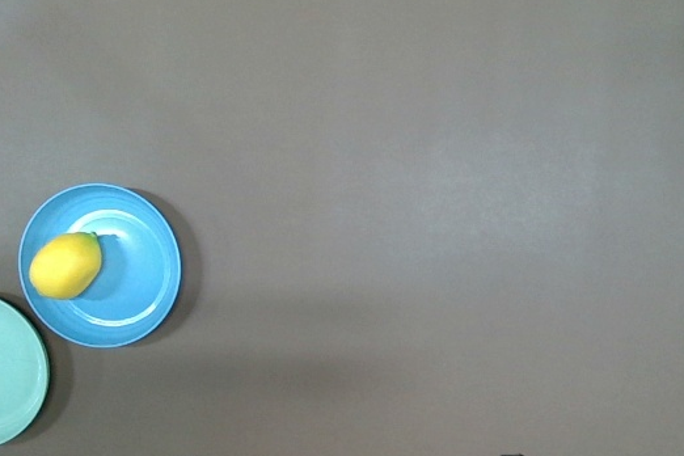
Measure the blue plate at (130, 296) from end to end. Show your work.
True span ~ 19.8 cm
Endpoints: (99, 184), (99, 346)
Apparent span = 346 - 184 = 162 px
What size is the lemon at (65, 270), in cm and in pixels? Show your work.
True span ~ 7.5 cm
Endpoints: (65, 233), (65, 298)
Apparent span = 298 - 233 = 65 px
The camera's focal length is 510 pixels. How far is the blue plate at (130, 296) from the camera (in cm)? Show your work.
Depth = focal length * true span / apparent span = 510 * 19.8 / 162 = 62.3 cm
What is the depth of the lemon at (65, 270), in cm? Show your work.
Depth = focal length * true span / apparent span = 510 * 7.5 / 65 = 58.8 cm
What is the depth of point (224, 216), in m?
0.62
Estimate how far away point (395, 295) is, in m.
0.63
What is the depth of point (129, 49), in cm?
61.4
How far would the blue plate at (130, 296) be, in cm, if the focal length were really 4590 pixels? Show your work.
Depth = focal length * true span / apparent span = 4590 * 19.8 / 162 = 561.0 cm
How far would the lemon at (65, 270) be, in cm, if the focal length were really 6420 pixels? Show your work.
Depth = focal length * true span / apparent span = 6420 * 7.5 / 65 = 740.8 cm
